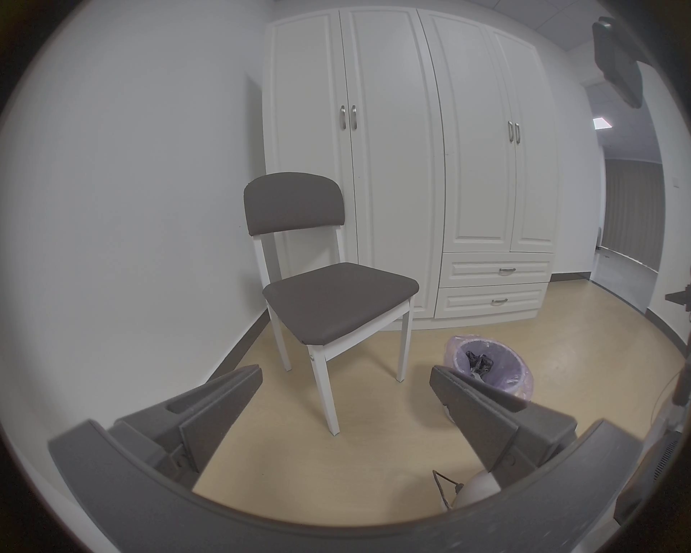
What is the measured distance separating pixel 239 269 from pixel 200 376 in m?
0.542

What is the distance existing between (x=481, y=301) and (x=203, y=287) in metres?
1.341

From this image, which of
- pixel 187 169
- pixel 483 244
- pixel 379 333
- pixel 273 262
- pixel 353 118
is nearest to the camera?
pixel 187 169

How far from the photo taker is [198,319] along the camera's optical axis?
0.605 m

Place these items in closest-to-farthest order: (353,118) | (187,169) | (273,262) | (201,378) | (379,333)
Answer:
(187,169) < (201,378) < (353,118) < (379,333) < (273,262)

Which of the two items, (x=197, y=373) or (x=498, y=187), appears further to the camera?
(x=498, y=187)

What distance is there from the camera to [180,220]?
0.522 meters

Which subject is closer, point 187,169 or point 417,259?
point 187,169

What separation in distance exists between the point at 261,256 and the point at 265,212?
14.7cm

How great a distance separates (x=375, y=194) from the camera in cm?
74.9

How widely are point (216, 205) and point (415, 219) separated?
2.939 ft

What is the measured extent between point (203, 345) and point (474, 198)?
52.03 inches

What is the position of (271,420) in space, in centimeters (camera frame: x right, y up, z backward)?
(-26.6, -51.4, -54.1)

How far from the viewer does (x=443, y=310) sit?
3.017 feet

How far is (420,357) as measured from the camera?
79.8 cm

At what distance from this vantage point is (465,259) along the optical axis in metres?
0.806

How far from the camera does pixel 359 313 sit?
399 millimetres

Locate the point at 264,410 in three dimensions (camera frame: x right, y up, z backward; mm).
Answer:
(-305, -503, -580)

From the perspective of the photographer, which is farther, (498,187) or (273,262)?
(273,262)

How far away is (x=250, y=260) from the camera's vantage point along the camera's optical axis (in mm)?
999

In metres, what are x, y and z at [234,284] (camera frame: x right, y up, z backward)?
(-0.555, -0.036, -0.854)

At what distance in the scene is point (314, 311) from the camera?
0.416m

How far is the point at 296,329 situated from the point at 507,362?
64.1 cm
